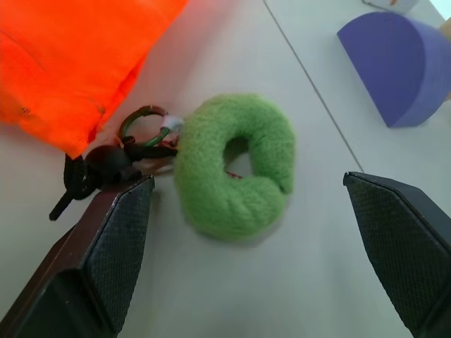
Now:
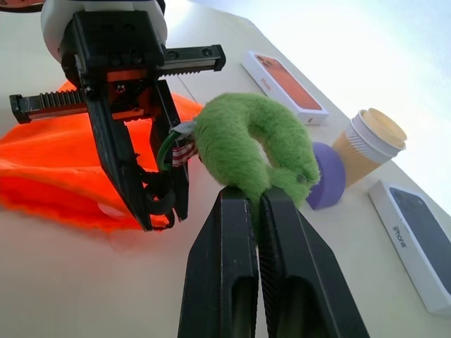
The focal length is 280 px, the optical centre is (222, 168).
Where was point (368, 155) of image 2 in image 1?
out of view
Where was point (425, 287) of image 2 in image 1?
out of view
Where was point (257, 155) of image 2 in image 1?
moved
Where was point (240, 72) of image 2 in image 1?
out of view
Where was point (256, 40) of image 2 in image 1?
out of view
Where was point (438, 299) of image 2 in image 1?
out of view
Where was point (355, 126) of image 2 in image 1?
out of view
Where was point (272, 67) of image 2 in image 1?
out of view
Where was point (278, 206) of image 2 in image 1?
on the gripper
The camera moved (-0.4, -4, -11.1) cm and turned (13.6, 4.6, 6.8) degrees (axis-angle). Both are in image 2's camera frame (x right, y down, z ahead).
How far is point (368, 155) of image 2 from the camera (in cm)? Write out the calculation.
In image 1: out of view, so can't triangulate
Estimated depth ~ 34.9 cm
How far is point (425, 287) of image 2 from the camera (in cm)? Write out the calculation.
In image 1: out of view, so can't triangulate
Estimated depth ~ 31.8 cm
